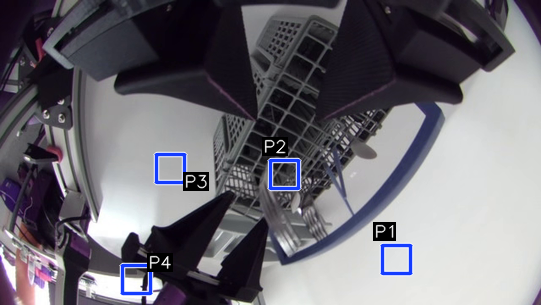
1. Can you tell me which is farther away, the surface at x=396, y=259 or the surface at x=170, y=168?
The surface at x=396, y=259
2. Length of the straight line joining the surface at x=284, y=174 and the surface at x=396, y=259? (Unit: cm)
About 64.2 centimetres
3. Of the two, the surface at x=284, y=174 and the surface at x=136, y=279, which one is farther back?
The surface at x=136, y=279
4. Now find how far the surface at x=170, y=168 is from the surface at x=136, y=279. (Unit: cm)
About 97.3 centimetres
